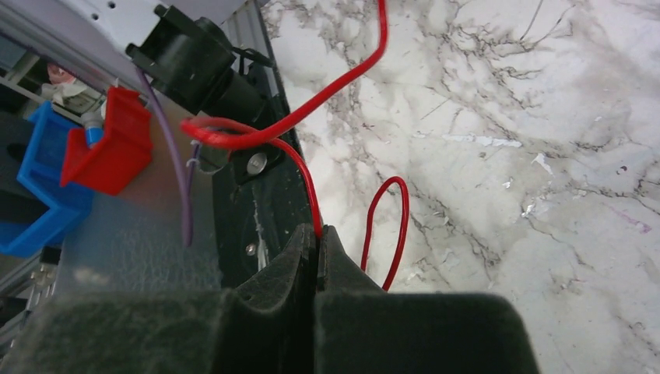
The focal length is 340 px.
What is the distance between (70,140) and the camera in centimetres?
56.9

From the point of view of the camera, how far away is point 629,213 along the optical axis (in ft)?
0.644

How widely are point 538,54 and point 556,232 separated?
148mm

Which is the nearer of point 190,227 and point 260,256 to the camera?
point 260,256

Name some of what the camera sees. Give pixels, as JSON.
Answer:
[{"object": "cable", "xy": [342, 78]}]

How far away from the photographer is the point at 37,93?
6.460 ft

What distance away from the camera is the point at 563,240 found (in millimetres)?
209

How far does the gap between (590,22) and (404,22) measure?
171 mm

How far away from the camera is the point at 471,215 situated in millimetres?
245

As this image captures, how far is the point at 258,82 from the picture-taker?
0.462 m

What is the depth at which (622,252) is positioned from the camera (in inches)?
7.52

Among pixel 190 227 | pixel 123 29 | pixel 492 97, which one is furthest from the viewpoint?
pixel 190 227

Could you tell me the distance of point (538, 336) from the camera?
19.6 centimetres

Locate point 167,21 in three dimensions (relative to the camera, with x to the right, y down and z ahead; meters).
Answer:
(-0.155, -0.158, 0.315)

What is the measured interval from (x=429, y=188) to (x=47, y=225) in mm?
624

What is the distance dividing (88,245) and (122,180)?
4.82 inches

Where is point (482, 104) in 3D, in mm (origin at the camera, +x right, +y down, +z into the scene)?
(124, -69, 276)

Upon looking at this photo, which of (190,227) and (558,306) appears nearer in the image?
(558,306)
